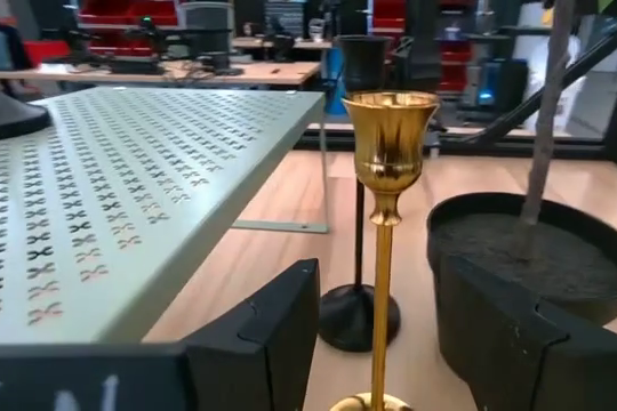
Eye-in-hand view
(1) How far apart sideways are the gripper tips and the black plant pot located at x=599, y=308, and in what direction?
1: left by 11 cm
2: right by 11 cm
Solution: 2
(2) How far does the gold candle stick holder located at x=390, y=114 lie from the point of view of this shot?
1: 20 cm
2: 6 cm
3: 11 cm
4: 3 cm
Solution: 3
(3) Compute the x-y correction (end-effector frame, no approach) needed to point the gripper at the gold candle stick holder located at x=390, y=114.
1: right by 0 cm; down by 4 cm
2: right by 0 cm; up by 4 cm
Solution: 2
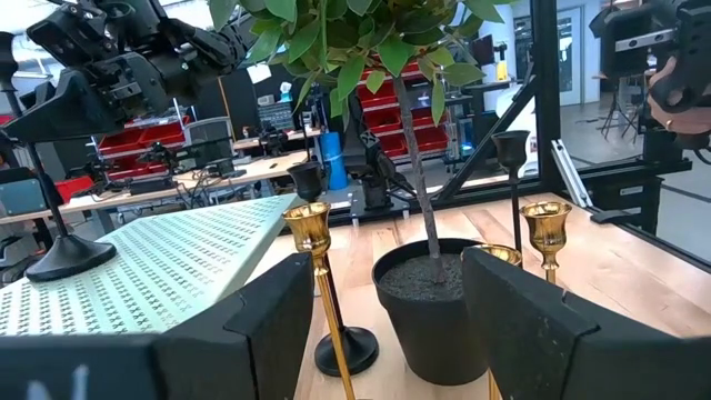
(4) How far apart sideways are the gripper tips and the black plant pot located at x=438, y=337, and in what direction?
1: right by 5 cm
2: left by 5 cm
Solution: 1
(5) How far does the black plant pot located at x=438, y=337 lie from the point of view of this shot?
1: 8 cm
2: 15 cm
3: 57 cm
4: 29 cm
Solution: 4
(6) Compute the x-y correction (end-effector frame, no approach) needed to point the gripper at the black holder located at x=509, y=140.
1: left by 12 cm; up by 0 cm
2: right by 12 cm; up by 0 cm
Solution: 2
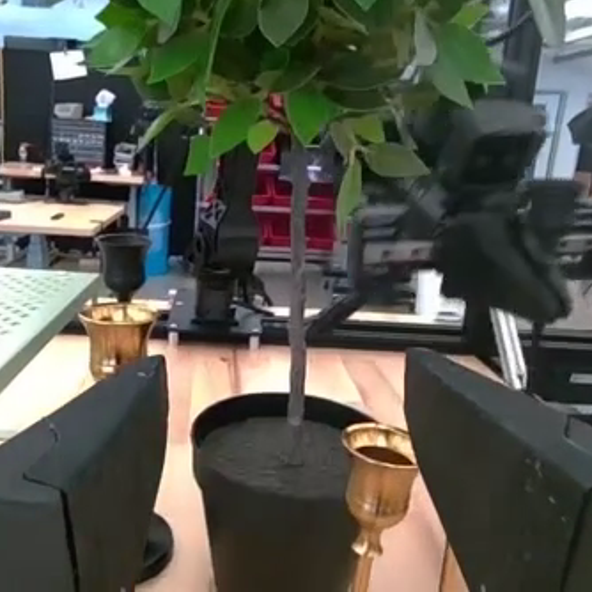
(7) How far apart sideways are the gripper tips and the gold candle stick holder located at x=378, y=444, and in what direction?
1: right by 4 cm
2: left by 4 cm
Solution: 1
(8) How far does the gold candle stick holder located at x=378, y=444 lie from the point of view of this shot?
1: 41 cm
2: 22 cm
Solution: 2
